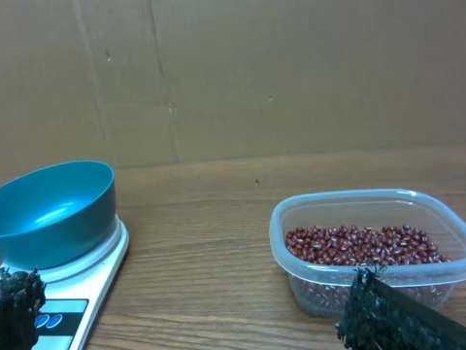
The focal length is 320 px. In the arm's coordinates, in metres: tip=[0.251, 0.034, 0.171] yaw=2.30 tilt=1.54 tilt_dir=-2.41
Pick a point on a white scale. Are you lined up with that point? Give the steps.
White scale: at (78, 281)
Spot straight below the gripper: below the image
Gap right in the image ≈ -0.156 m
Gap up in the image ≈ 0.185 m
Image right, in the arm's axes = (cos(yaw), sin(yaw)) = (cos(2.30), sin(2.30)) = (-0.666, 0.746)
Image up, in the arm's axes = (-sin(yaw), cos(yaw)) = (-0.746, -0.666)
Move = gap right × image right + gap up × image up = -0.156 × (-0.666, 0.746) + 0.185 × (-0.746, -0.666) = (-0.034, -0.240) m
Target = tip + move = (0.251, 0.034) + (-0.034, -0.240) = (0.217, -0.206) m
Length of the move = √((-0.034)² + (-0.240)²) = 0.242 m
Lined up (within 0.02 m)? 0.242 ≥ 0.02, so no
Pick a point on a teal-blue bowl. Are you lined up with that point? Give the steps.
Teal-blue bowl: at (71, 193)
Spot straight below the gripper: below the image
Gap right in the image ≈ -0.198 m
Gap up in the image ≈ 0.314 m
Image right, in the arm's axes = (cos(yaw), sin(yaw)) = (cos(2.30), sin(2.30)) = (-0.666, 0.746)
Image up, in the arm's axes = (-sin(yaw), cos(yaw)) = (-0.746, -0.666)
Move = gap right × image right + gap up × image up = -0.198 × (-0.666, 0.746) + 0.314 × (-0.746, -0.666) = (-0.102, -0.357) m
Target = tip + move = (0.251, 0.034) + (-0.102, -0.357) = (0.149, -0.323) m
Length of the move = √((-0.102)² + (-0.357)²) = 0.371 m
Lined up (within 0.02 m)? 0.371 ≥ 0.02, so no
